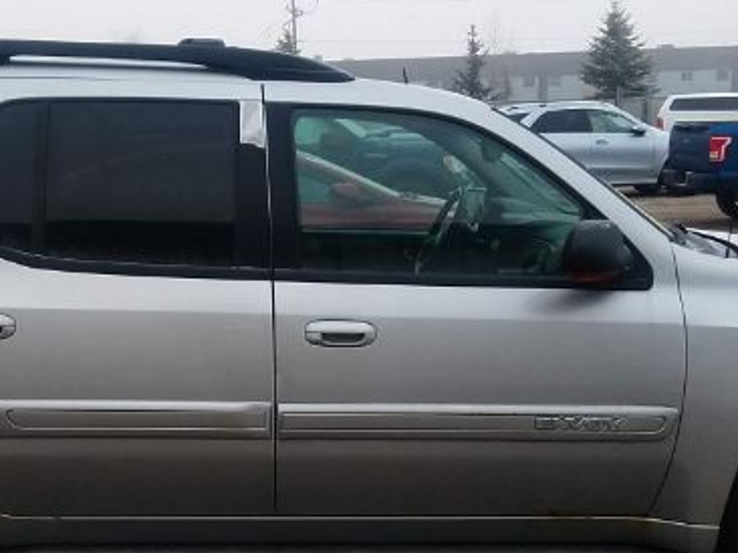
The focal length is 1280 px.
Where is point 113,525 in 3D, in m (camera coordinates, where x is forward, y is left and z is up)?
(4.00, 0.81, -0.79)

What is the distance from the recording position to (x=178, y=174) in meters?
4.04

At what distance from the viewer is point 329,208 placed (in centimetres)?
407

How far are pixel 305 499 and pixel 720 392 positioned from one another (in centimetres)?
133

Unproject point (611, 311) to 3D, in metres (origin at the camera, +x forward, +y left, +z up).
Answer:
(4.04, -0.75, -0.11)

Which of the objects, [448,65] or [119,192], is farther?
[448,65]

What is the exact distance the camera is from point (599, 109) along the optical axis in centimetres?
2292

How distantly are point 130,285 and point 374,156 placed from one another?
886 millimetres

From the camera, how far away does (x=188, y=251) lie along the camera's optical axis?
397 centimetres

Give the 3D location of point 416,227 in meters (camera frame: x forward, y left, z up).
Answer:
(4.10, -0.15, 0.15)

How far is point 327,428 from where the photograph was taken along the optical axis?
394 centimetres

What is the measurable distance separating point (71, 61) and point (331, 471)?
5.11ft

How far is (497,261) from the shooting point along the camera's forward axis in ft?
13.5

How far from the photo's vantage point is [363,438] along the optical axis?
3953 millimetres

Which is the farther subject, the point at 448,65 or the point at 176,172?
the point at 448,65

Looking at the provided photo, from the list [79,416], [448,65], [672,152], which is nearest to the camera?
[79,416]

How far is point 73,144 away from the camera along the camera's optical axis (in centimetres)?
401

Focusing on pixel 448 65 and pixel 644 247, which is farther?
pixel 448 65

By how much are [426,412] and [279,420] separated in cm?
45

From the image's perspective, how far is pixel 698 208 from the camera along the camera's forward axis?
2022 centimetres

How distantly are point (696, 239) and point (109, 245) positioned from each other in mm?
2111

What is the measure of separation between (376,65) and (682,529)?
6549 centimetres

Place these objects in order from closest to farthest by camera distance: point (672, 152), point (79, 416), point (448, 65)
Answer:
point (79, 416) → point (672, 152) → point (448, 65)
